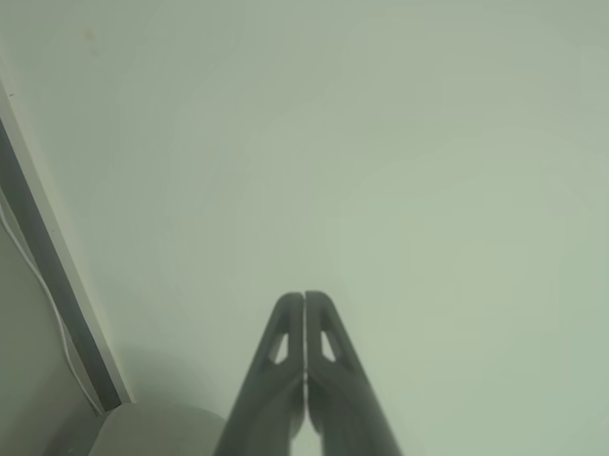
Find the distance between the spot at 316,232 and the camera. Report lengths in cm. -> 71.2 cm
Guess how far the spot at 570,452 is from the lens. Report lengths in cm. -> 87.0 cm
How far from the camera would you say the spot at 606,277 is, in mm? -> 700 mm
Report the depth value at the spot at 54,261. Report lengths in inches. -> 30.3 in
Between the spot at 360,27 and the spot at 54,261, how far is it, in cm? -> 63.0 cm
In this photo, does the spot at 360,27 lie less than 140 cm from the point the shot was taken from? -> yes
